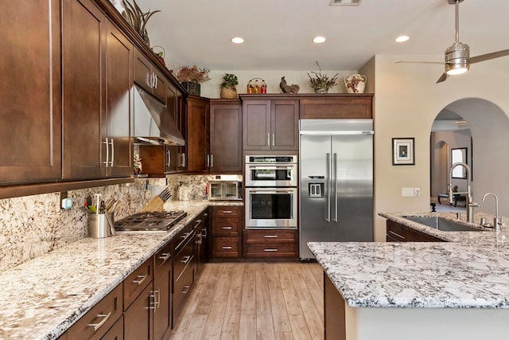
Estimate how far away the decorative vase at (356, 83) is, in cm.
445.3
